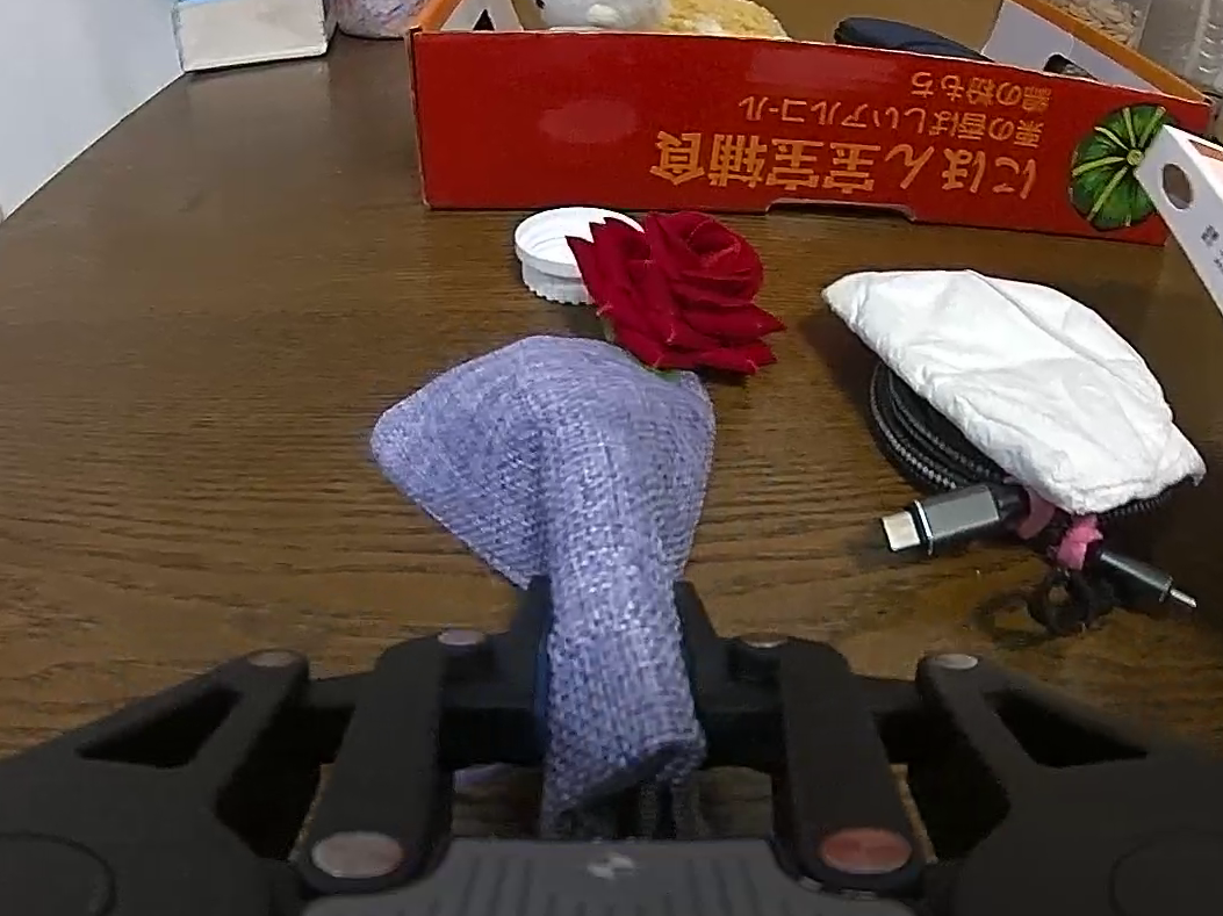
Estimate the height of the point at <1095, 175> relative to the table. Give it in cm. Approximately 2.9 cm.
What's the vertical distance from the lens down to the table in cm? Approximately 14.1 cm.
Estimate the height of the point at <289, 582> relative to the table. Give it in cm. Approximately 0.0 cm.
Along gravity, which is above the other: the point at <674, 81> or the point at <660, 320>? The point at <674, 81>.
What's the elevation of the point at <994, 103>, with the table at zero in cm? Approximately 5.4 cm.
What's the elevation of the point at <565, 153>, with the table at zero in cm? Approximately 2.5 cm.
